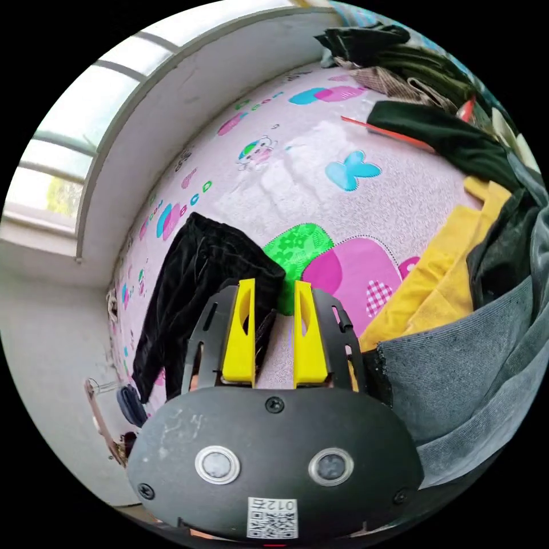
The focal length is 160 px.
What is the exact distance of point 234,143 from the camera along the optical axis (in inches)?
22.98

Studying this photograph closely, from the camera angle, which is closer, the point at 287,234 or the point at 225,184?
the point at 287,234

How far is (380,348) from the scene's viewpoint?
0.627 ft

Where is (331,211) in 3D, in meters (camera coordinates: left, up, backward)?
(-0.134, 0.159, -0.340)

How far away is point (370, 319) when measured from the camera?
0.910ft

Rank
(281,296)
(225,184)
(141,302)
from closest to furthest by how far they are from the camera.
1. (281,296)
2. (225,184)
3. (141,302)

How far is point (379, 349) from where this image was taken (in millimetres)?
192

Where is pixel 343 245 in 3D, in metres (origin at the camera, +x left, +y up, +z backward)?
(-0.148, 0.074, -0.319)

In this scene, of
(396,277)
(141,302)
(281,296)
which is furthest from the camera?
(141,302)

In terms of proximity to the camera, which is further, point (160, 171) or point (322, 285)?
point (160, 171)

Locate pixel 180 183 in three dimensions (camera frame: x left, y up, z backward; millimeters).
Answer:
(576, 589, -786)

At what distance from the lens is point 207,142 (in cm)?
74.3

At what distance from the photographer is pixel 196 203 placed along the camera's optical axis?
628 millimetres

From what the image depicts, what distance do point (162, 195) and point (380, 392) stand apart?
4.774 feet

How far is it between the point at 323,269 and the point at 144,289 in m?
1.045

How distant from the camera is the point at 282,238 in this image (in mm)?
393

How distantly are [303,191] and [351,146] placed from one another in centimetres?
21.0

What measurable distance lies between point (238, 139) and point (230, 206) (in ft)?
1.392

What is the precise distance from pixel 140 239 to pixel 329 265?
141.0 centimetres

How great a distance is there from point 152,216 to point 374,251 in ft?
4.407

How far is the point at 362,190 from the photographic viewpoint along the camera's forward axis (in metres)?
0.309

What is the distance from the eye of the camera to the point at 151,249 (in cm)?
83.5

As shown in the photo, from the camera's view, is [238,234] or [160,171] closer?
[238,234]
